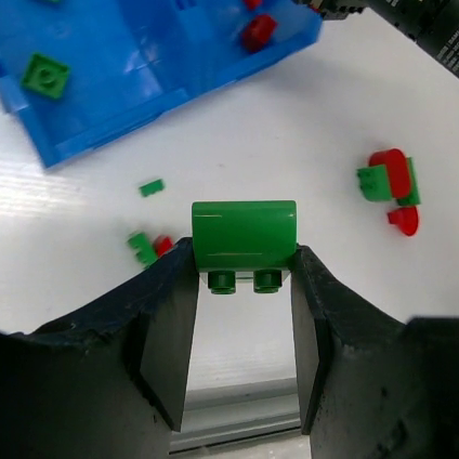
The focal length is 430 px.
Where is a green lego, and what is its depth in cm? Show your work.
Pixel: (47, 75)
Opposite edges: (40, 92), (53, 60)
Span in pixels = √((53 - 40)² + (92 - 60)²) = 35 px
Real span ≈ 3.1 cm
Distance from the camera = focal length × real span / span in pixels = 430 × 3.1 / 35 = 38.1 cm
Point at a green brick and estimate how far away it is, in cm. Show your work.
Pixel: (376, 188)
Opposite edges: (371, 167), (378, 201)
Span in pixels = √((378 - 371)² + (201 - 167)²) = 35 px
Real span ≈ 4.4 cm
Distance from the camera = focal length × real span / span in pixels = 430 × 4.4 / 35 = 54.1 cm
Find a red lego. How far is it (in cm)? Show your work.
Pixel: (258, 31)
Opposite edges: (246, 47), (272, 17)
Span in pixels = √((272 - 246)² + (47 - 17)²) = 40 px
Real span ≈ 4.2 cm
Distance from the camera = focal length × real span / span in pixels = 430 × 4.2 / 40 = 45.1 cm
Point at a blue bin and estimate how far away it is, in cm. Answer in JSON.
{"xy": [147, 21], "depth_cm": 38.1}
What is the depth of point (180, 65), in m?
0.376
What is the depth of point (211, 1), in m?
0.462
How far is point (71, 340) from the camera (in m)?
0.061
